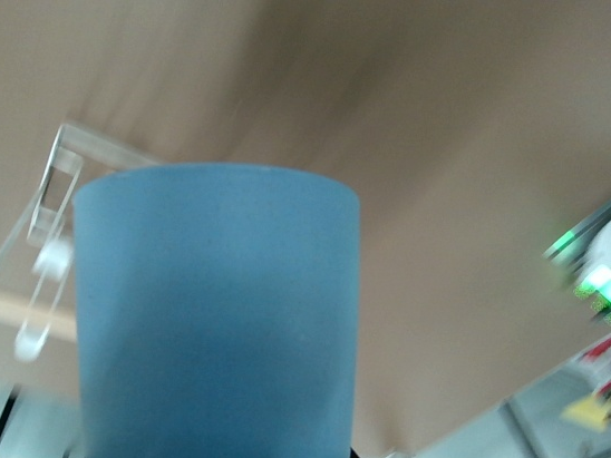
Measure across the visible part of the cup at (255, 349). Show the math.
True span ~ 7.0 cm
Edge pixels: (78, 349), (356, 349)
Apparent span = 356 - 78 = 278 px
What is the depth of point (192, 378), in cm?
9.0
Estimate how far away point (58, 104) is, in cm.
38.5
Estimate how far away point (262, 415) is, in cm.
9.3
